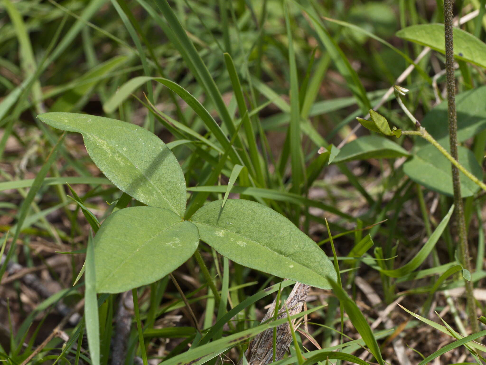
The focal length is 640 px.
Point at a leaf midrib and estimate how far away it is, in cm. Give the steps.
Position in the image: (259, 245)
Edge pixels: (194, 221), (324, 278)
Size in pixels = √((324 - 194)² + (278 - 221)²) = 142 px
Real size ≈ 5.3 cm
Depth = focal length · real size / size in pixels = 640 · 5.3 / 142 = 23.9 cm
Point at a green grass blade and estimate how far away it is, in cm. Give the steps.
Position in the image: (422, 251)
Edge pixels: (395, 277), (453, 205)
Size in pixels = √((453 - 395)² + (277 - 205)²) = 92 px
Real size ≈ 4.2 cm
Depth = focal length · real size / size in pixels = 640 · 4.2 / 92 = 29.2 cm
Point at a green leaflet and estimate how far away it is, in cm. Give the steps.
Position in the image: (128, 158)
Edge pixels: (44, 113), (185, 198)
Size in pixels = √((185 - 44)² + (198 - 113)²) = 165 px
Real size ≈ 6.5 cm
Depth = focal length · real size / size in pixels = 640 · 6.5 / 165 = 25.2 cm
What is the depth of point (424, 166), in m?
0.30
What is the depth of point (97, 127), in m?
0.25
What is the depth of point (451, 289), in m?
0.32
